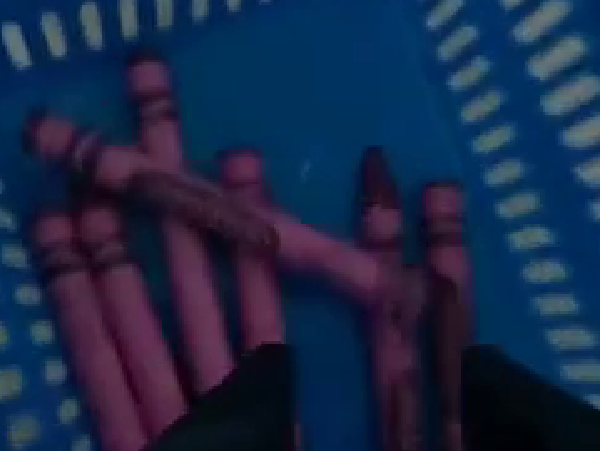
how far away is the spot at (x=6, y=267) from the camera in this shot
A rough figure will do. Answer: Approximately 13 centimetres.
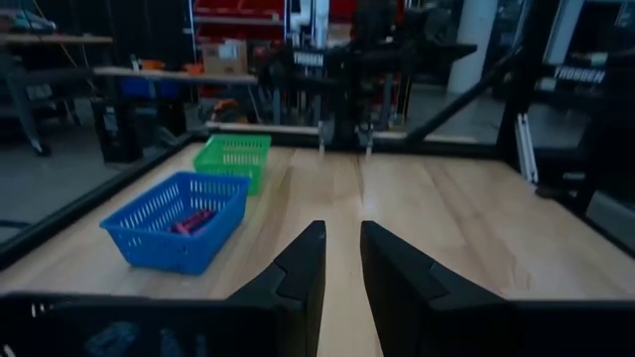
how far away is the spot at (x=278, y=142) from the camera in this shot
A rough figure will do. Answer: Approximately 76 centimetres.
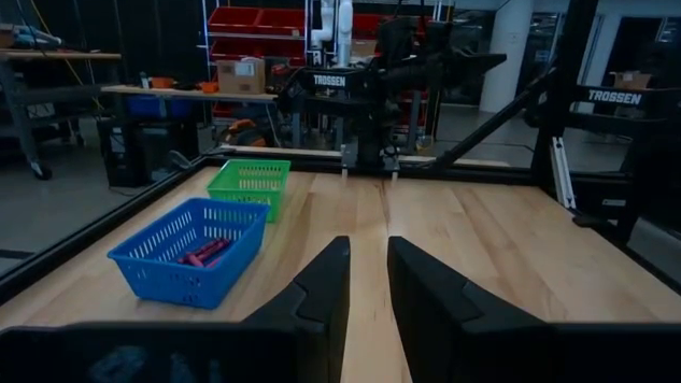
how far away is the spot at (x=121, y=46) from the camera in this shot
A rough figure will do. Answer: Approximately 351 centimetres.
